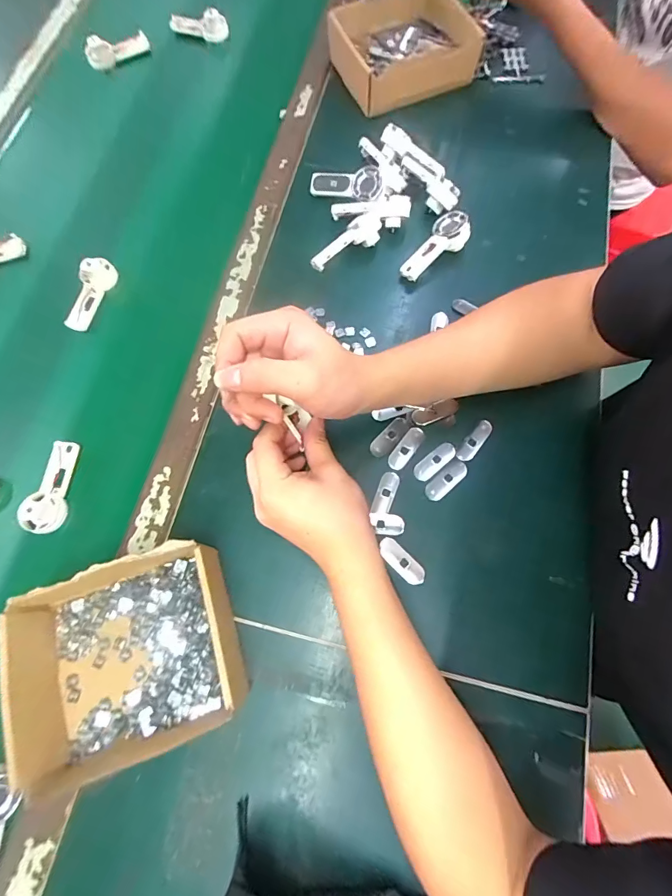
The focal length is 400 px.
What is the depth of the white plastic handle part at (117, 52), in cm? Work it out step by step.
Opposite edges: (84, 54), (151, 48)
True size: about 10.0 cm
Apparent size = sqrt((151 - 84)^2 + (54 - 48)^2) = 67 px
Depth = focal length * true size / apparent size = 400 * 10.0 / 67 = 59.7 cm
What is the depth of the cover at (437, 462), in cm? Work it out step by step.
Opposite edges: (416, 479), (453, 445)
True size: about 5.1 cm
Apparent size = sqrt((453 - 416)^2 + (479 - 445)^2) = 50 px
Depth = focal length * true size / apparent size = 400 * 5.1 / 50 = 40.8 cm
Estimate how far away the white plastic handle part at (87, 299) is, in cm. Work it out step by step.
Opposite edges: (102, 257), (82, 332)
True size: about 9.2 cm
Apparent size = sqrt((102 - 82)^2 + (332 - 257)^2) = 78 px
Depth = focal length * true size / apparent size = 400 * 9.2 / 78 = 47.2 cm
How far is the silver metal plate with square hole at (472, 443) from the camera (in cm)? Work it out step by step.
Opposite edges: (489, 421), (460, 460)
True size: about 5.0 cm
Apparent size = sqrt((489 - 460)^2 + (460 - 421)^2) = 49 px
Depth = focal length * true size / apparent size = 400 * 5.0 / 49 = 40.8 cm
